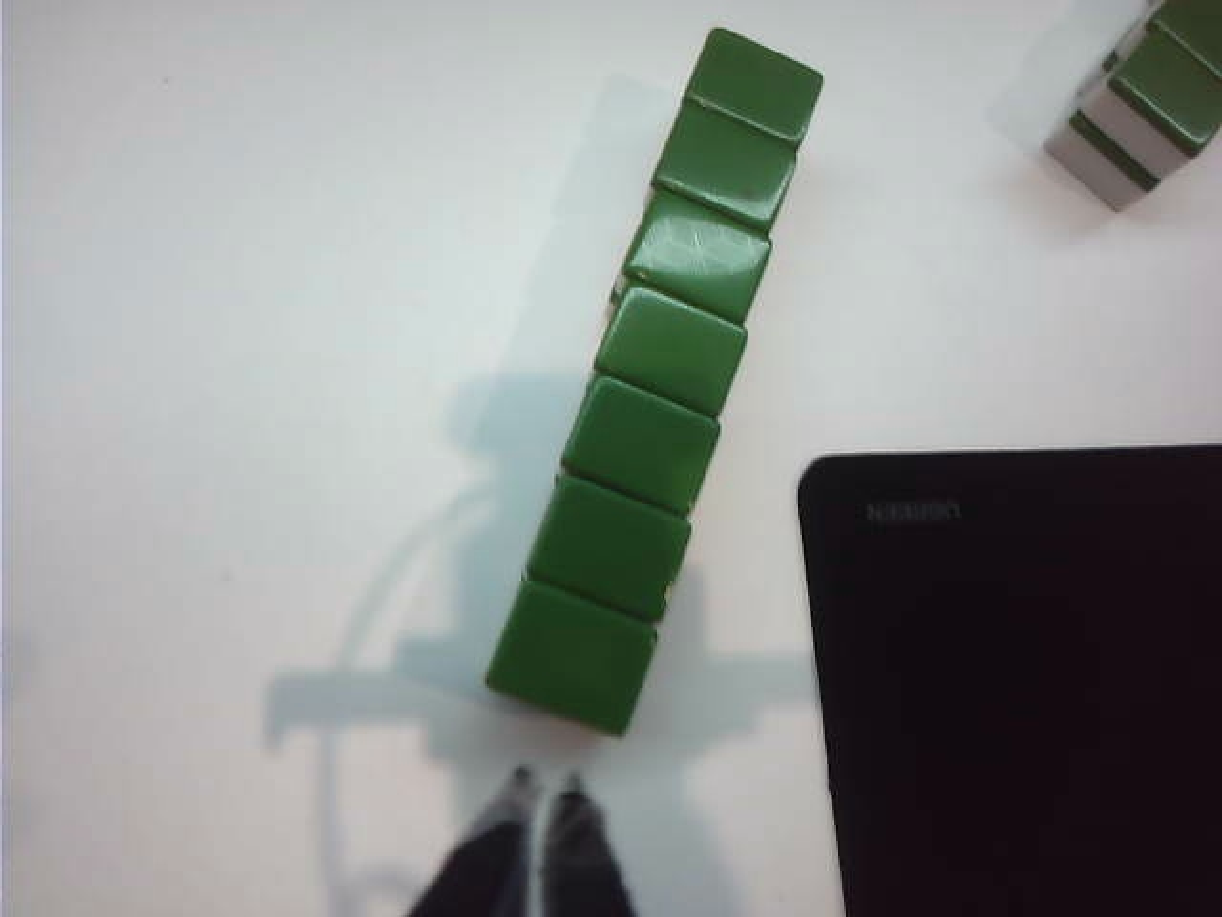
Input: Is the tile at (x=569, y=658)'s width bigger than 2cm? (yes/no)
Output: Yes
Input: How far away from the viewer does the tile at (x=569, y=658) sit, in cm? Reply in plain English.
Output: The depth of the tile at (x=569, y=658) is 25.2cm.
